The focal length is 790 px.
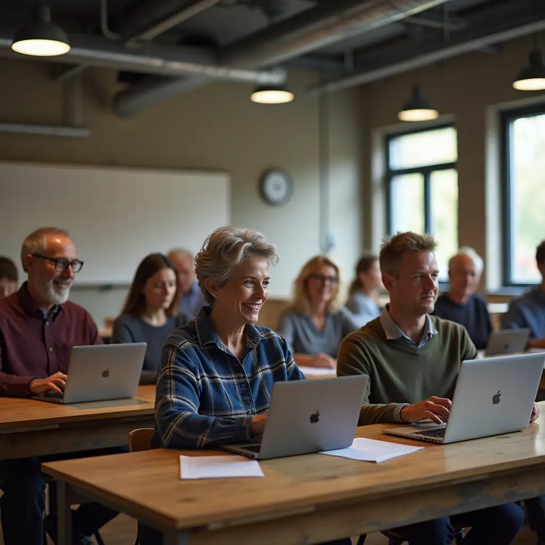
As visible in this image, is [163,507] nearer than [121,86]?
Yes

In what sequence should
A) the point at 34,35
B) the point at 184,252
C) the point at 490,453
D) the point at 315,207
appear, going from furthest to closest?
1. the point at 315,207
2. the point at 184,252
3. the point at 34,35
4. the point at 490,453

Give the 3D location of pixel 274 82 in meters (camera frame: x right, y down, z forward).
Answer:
(0.02, -1.78, 7.41)

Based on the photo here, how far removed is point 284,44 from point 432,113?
4.82ft

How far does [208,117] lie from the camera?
28.4 feet

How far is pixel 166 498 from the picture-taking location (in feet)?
5.33

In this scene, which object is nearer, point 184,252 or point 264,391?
point 264,391

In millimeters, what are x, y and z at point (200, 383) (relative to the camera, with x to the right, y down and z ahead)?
(-203, 315, 2250)

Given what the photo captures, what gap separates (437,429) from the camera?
232cm

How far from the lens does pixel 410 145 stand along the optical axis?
916 centimetres

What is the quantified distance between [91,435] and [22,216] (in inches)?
199

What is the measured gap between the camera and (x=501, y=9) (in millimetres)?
7352

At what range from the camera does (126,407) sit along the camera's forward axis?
298 centimetres

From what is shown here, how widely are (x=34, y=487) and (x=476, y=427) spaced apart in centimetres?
168

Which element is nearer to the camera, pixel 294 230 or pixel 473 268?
pixel 473 268

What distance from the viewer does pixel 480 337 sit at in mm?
5344

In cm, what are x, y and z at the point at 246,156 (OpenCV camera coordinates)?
(-30, -130, 888)

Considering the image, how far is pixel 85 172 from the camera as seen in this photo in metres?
7.85

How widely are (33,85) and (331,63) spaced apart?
11.1 feet

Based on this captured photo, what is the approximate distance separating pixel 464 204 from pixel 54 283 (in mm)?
5560

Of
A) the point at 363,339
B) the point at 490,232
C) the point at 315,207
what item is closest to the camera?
the point at 363,339

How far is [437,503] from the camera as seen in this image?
1.89m

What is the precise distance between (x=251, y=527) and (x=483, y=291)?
6.65m
